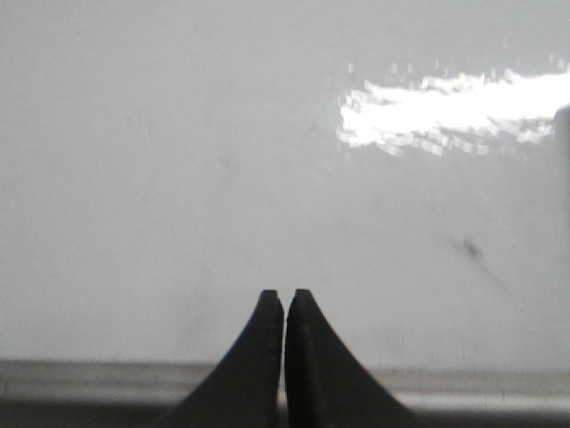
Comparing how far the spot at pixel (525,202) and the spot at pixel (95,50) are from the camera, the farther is the spot at pixel (95,50).
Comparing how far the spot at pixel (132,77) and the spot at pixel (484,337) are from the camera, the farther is the spot at pixel (132,77).
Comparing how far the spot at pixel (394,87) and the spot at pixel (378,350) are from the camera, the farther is the spot at pixel (394,87).
